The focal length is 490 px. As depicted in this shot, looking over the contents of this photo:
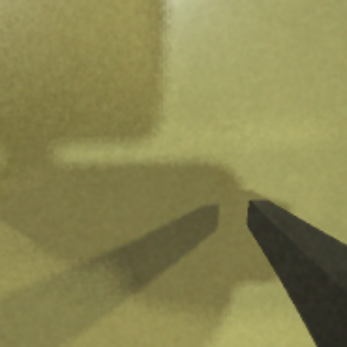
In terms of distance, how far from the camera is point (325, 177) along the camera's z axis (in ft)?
0.514

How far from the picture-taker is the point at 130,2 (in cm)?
12.6

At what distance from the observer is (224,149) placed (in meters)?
0.147

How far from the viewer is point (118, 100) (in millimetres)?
136

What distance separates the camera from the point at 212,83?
0.455 feet

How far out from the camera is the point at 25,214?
14.3cm
